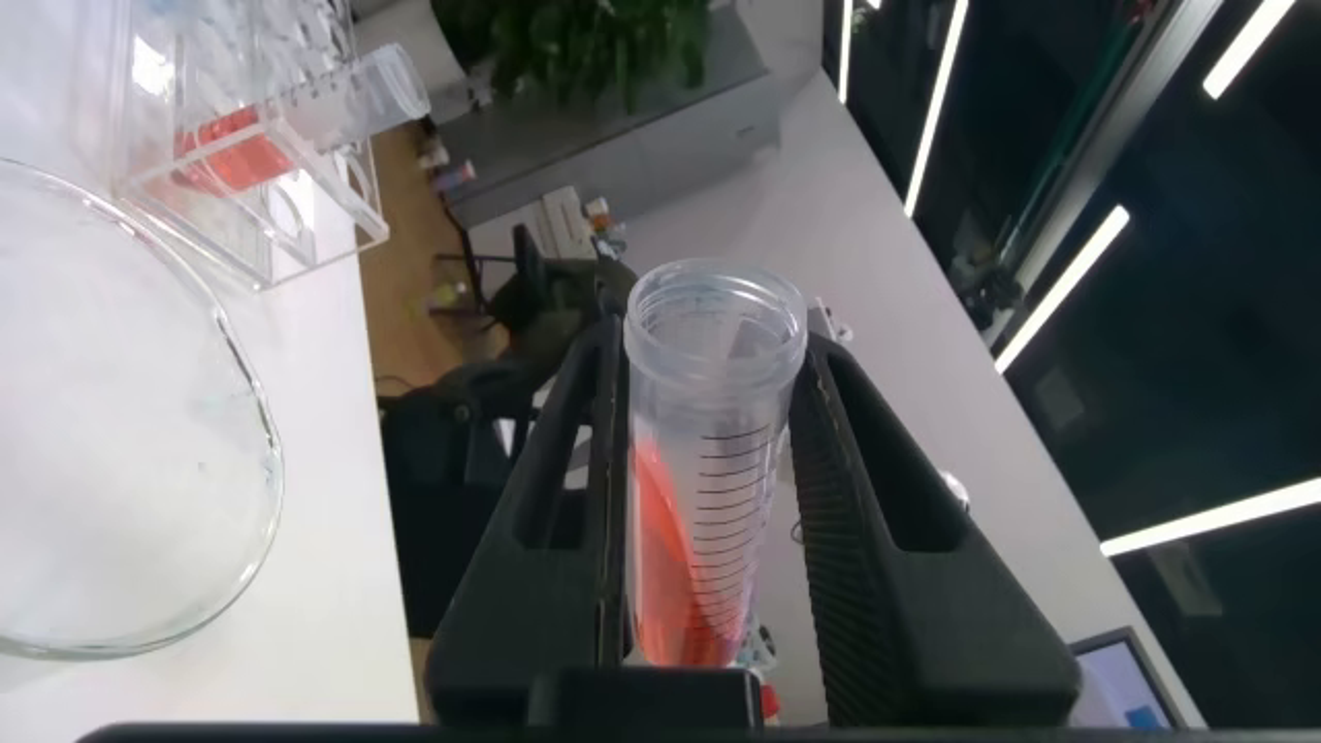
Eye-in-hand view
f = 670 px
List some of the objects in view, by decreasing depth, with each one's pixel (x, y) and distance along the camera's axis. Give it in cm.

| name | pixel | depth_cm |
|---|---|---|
| gray cabinet | [675, 141] | 334.8 |
| green potted plant | [564, 48] | 271.5 |
| computer monitor | [1119, 684] | 238.3 |
| black office chair | [450, 444] | 94.0 |
| clear glass petri dish | [141, 459] | 23.2 |

